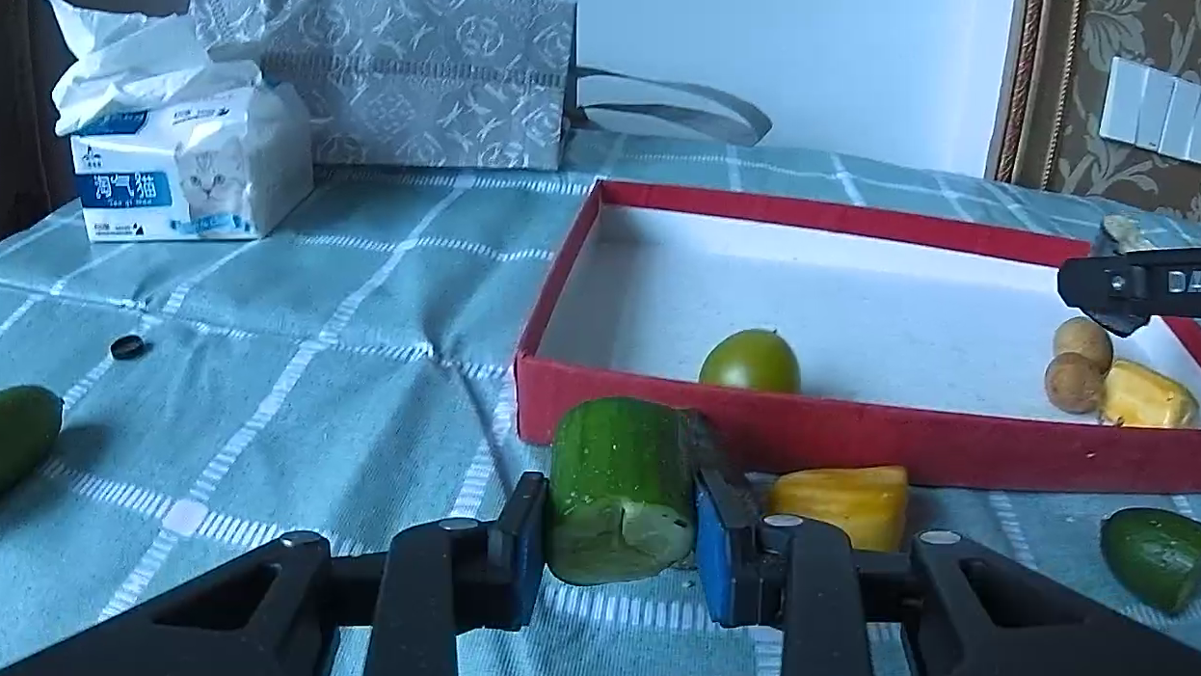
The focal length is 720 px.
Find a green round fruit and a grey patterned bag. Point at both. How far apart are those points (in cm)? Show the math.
Green round fruit: at (753, 359), depth ≈ 23.6 cm
Grey patterned bag: at (405, 76), depth ≈ 46.1 cm
Difference in the image plane ≈ 26.1 cm
Depth difference = 46.1 − 23.6 = 22.5 cm
Straight-line distance = √(difference in the image plane² + depth difference²) = √(26.1² + 22.5²) = 34.5 cm
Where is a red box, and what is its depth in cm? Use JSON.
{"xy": [919, 324], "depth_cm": 33.1}
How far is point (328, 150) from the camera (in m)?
0.453
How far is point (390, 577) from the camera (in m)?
0.085
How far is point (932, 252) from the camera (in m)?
0.378
